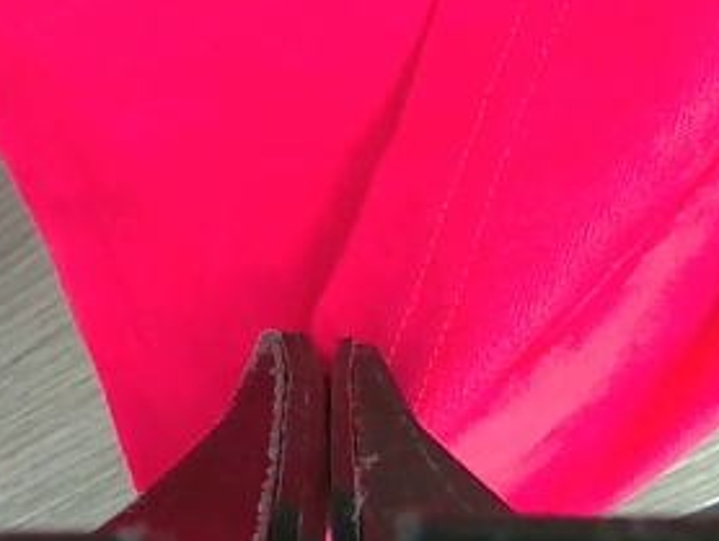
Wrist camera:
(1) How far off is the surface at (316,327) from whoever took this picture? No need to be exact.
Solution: 18 centimeters
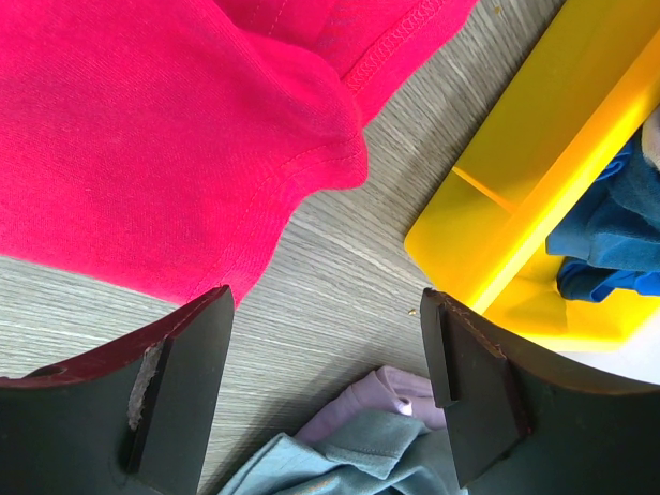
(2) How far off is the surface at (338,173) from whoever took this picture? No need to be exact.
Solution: 16 centimeters
